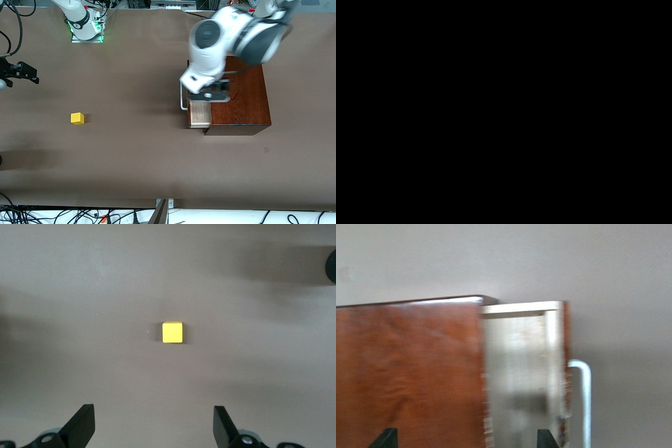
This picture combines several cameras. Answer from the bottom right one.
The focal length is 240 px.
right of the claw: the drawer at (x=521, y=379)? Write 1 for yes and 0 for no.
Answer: 1
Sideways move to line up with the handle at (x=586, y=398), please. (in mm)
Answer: 212 right
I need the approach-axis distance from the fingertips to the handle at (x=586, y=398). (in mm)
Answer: 290
